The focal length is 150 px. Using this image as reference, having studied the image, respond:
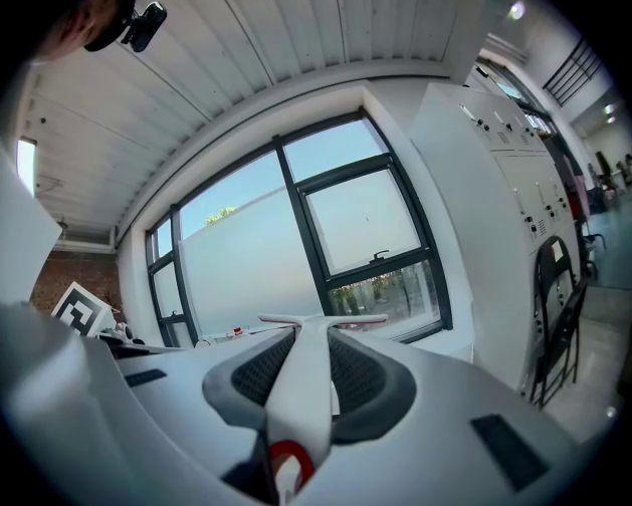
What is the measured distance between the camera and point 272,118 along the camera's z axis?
1.106m

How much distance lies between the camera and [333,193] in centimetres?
128.2

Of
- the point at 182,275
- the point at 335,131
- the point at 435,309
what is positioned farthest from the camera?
the point at 182,275

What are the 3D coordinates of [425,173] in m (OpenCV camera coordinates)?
(0.736, -0.536, 0.831)

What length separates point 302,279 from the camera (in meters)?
1.240

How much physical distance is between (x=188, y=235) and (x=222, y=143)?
1217 millimetres

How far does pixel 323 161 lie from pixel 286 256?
956 mm

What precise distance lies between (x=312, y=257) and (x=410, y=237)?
0.819m

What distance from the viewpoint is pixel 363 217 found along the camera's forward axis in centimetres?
122.3

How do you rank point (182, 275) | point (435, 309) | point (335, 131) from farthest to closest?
point (182, 275) > point (335, 131) > point (435, 309)

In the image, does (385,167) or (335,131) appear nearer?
(385,167)

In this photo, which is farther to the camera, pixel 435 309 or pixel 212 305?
pixel 212 305

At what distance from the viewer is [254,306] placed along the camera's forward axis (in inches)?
52.18

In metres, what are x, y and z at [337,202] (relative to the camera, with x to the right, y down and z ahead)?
(0.183, -0.438, 1.271)

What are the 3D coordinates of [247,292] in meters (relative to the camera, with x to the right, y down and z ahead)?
(-0.650, 0.379, 1.349)

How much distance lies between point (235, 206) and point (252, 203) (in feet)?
0.765

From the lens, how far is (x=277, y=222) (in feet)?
4.352

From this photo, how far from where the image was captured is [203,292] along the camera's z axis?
1479mm

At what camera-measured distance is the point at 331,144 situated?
131.8 cm

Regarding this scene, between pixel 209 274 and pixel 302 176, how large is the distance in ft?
4.717

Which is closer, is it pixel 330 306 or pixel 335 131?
pixel 330 306

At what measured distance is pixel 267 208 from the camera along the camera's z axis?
1.363 metres

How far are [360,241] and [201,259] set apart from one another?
1725 mm
